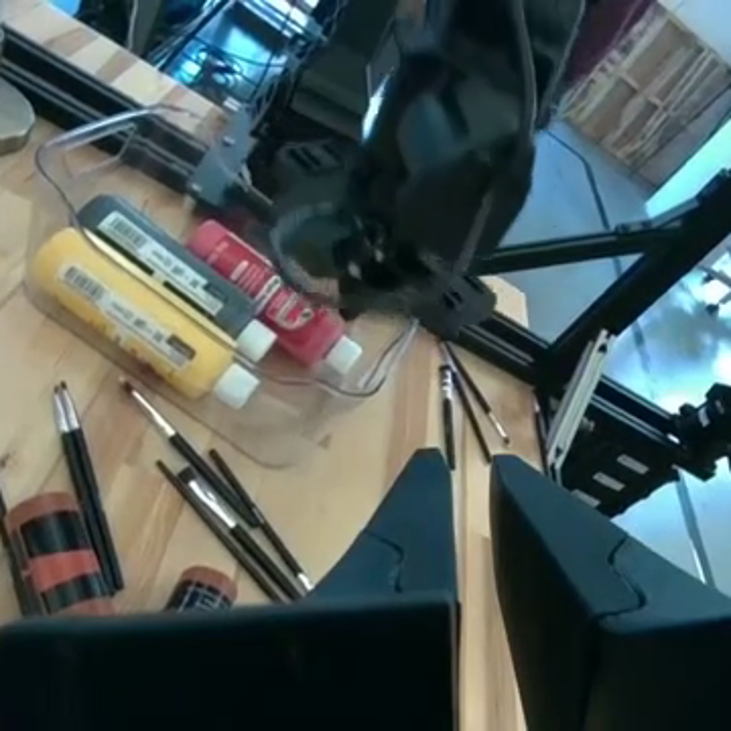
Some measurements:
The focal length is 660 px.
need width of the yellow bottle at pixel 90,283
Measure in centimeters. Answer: Approximately 4.4 cm.
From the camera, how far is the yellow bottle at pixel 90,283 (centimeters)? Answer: It's 43.5 cm away.
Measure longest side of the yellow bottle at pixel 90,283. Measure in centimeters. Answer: It measures roughly 17.0 cm.
